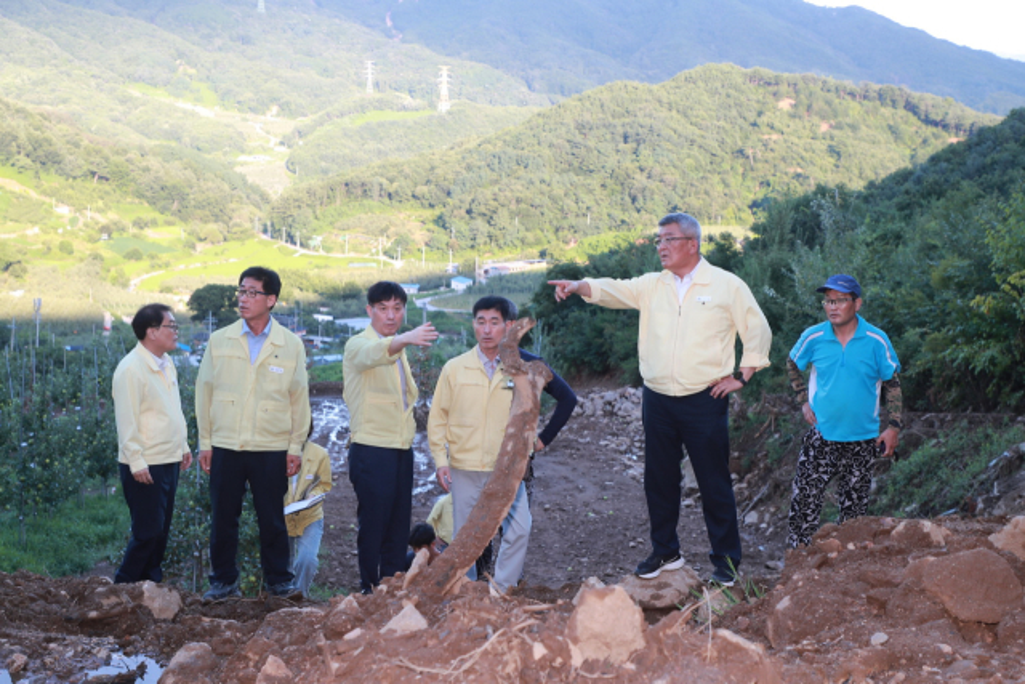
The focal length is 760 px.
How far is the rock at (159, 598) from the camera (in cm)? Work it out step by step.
Edges: (141, 601), (181, 601)
Actual size ~ 19.4 cm
Size in the image = 181 - 141 = 40 px
Distance from the camera = focal length * actual size / size in the image = 760 * 19.4 / 40 = 368.6 cm
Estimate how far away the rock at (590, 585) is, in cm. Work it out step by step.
Edges: (572, 602), (604, 582)
Actual size ~ 10.9 cm
Size in the image = sqrt((604 - 572)**2 + (602 - 582)**2) = 38 px
Distance from the camera = focal length * actual size / size in the image = 760 * 10.9 / 38 = 218.0 cm
